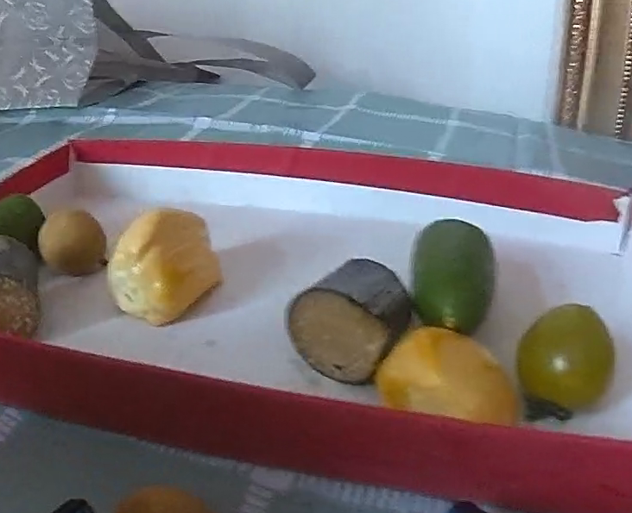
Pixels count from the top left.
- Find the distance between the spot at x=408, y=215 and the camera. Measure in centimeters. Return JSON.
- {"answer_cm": 33.2}
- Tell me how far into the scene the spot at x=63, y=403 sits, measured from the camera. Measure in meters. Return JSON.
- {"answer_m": 0.189}
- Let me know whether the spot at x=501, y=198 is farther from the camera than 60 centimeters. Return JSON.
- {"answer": false}
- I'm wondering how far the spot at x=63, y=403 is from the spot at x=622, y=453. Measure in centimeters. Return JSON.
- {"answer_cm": 16.5}
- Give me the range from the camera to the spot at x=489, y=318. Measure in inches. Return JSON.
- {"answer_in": 10.1}
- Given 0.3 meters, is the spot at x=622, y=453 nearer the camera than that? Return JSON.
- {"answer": true}
